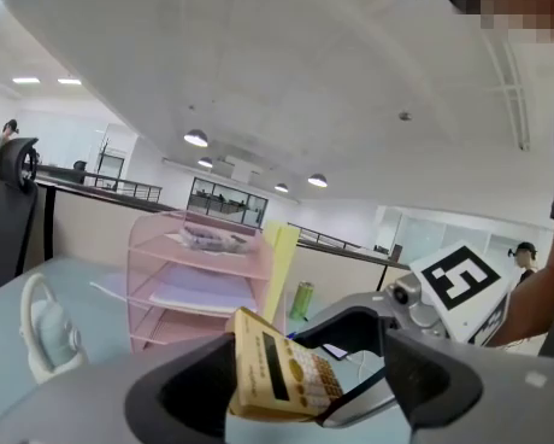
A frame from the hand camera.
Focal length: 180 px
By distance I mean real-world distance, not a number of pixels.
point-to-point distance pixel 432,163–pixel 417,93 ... 151 centimeters
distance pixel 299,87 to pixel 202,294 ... 373 centimeters
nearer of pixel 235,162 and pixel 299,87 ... pixel 299,87
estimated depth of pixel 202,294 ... 32 centimeters
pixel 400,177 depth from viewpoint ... 352 centimeters
